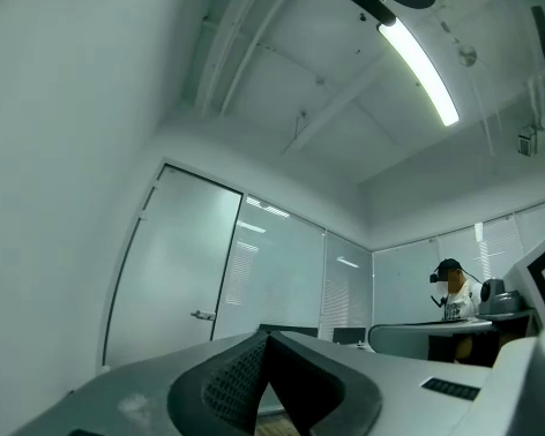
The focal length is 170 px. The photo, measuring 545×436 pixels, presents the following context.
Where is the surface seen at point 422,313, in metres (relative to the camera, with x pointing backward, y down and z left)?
(-1.783, 1.234, -2.121)

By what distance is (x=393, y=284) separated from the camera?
2.366m

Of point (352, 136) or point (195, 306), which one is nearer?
point (195, 306)

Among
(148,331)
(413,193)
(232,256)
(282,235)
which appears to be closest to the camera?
(148,331)

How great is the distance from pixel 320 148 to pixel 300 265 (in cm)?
198.0

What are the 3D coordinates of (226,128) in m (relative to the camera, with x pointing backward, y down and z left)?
(-2.187, -1.195, 0.583)

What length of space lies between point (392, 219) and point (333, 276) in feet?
5.263

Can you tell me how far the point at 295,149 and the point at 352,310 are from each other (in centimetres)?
258.8

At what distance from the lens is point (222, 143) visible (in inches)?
80.89

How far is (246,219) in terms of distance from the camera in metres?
1.870

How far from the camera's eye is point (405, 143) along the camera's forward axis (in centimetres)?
247.9

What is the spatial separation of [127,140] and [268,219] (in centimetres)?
158.4

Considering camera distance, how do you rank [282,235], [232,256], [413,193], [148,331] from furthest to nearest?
[413,193], [282,235], [232,256], [148,331]

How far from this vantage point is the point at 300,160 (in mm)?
2715

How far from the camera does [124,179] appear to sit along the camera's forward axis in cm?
130.1

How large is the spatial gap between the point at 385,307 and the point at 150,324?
3145 millimetres

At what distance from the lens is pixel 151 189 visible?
1.464m

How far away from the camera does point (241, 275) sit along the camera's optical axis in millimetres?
1616

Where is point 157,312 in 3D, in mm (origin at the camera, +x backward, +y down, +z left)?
(-1130, 749, 950)

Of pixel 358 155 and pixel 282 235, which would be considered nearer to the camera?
pixel 282 235

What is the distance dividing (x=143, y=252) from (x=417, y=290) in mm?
3396

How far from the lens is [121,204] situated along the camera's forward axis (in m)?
1.247
